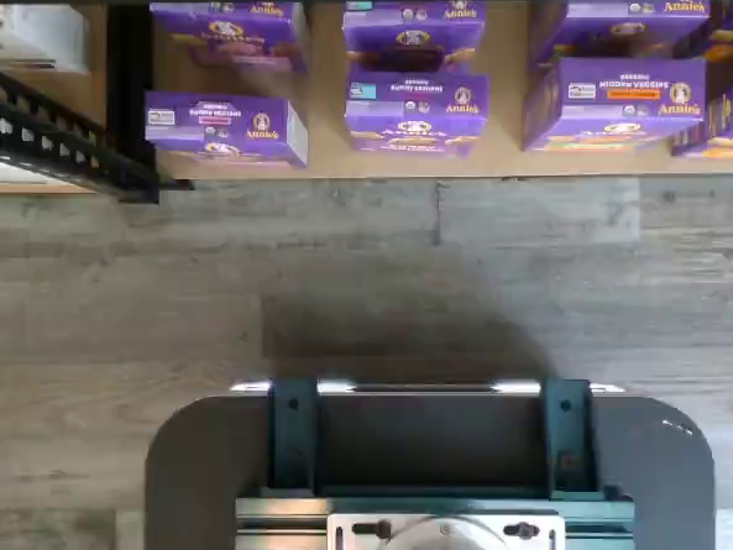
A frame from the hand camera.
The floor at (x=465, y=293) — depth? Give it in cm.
102.9 cm
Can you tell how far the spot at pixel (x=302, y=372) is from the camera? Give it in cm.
103.9 cm
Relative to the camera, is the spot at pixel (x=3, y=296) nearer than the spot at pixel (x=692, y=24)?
No
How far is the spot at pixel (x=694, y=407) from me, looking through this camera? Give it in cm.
101.2 cm
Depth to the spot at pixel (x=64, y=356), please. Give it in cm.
105.6 cm
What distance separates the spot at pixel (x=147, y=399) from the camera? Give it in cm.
105.0 cm
